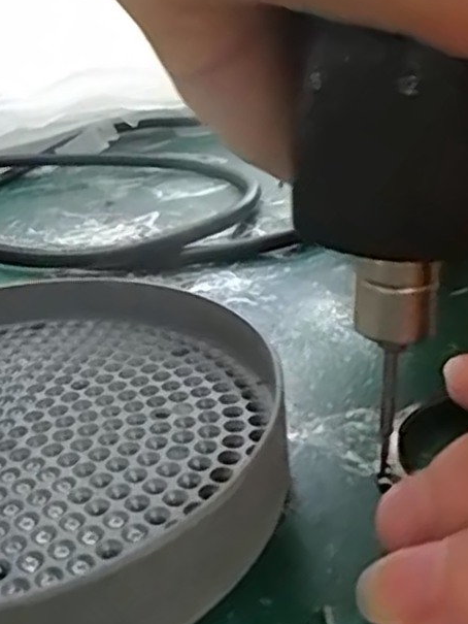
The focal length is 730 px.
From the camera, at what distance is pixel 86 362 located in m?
0.17

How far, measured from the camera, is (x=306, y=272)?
234 mm

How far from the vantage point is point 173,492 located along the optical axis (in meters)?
0.13

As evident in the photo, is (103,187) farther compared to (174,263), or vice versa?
(103,187)

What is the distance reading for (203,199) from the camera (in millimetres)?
327

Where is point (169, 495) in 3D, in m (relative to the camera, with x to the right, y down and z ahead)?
(-0.011, 0.030, 0.126)

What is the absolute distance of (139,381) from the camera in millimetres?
161

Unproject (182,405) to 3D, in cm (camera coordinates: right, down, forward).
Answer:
(-1.1, 1.9, 15.0)

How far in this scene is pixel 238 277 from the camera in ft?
0.77

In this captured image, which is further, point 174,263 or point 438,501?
point 174,263

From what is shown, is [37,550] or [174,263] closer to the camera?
[37,550]

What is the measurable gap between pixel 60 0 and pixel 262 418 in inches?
41.59

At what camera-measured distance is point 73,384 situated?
0.16m

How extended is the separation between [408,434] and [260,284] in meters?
0.09

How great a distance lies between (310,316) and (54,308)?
7.0cm

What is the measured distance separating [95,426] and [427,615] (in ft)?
0.23

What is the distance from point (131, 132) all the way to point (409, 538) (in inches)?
15.10

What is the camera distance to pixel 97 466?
13.3 centimetres

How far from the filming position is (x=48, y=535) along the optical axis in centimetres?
11.8

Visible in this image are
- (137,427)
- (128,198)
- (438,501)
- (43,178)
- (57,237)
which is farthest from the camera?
(43,178)

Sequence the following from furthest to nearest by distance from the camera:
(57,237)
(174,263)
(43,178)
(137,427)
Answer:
(43,178) → (57,237) → (174,263) → (137,427)

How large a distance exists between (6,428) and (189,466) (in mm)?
41

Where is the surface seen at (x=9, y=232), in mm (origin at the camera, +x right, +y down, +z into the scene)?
(-98, -35, 305)
